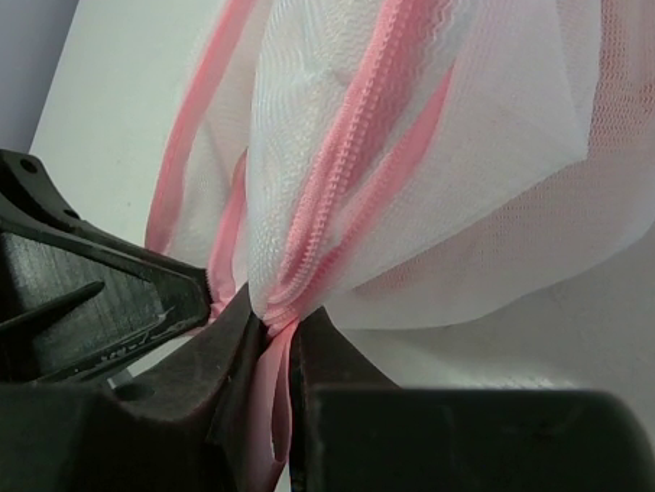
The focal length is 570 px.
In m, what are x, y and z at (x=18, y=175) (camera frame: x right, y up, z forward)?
(-0.116, 0.026, 0.205)

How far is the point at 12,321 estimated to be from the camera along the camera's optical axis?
0.577 ft

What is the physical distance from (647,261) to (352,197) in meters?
0.118

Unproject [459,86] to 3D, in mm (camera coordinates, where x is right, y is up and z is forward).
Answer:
(24, 30, 107)

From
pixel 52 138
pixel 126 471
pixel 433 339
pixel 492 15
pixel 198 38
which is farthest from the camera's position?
pixel 52 138

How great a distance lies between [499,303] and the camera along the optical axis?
0.644 ft

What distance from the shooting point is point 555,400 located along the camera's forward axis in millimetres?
35

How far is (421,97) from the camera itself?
0.098 m

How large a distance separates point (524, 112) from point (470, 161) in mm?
16

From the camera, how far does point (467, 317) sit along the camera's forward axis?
0.201 m

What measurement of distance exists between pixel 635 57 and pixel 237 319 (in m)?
0.132

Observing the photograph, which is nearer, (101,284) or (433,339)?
(101,284)

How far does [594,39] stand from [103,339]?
16.0cm

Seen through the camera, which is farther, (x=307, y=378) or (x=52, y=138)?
(x=52, y=138)

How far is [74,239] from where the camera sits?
179 millimetres

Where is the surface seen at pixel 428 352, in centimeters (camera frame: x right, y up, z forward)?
(3.7, -4.0, 21.9)

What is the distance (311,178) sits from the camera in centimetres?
10.0

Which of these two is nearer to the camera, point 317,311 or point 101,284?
point 317,311

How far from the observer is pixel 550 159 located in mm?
125

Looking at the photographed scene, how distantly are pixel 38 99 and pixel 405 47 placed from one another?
656mm

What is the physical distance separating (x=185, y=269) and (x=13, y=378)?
6.9 centimetres

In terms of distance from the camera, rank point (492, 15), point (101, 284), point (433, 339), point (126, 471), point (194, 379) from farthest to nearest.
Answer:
point (433, 339), point (101, 284), point (492, 15), point (194, 379), point (126, 471)

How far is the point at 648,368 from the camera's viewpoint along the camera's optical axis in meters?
0.169
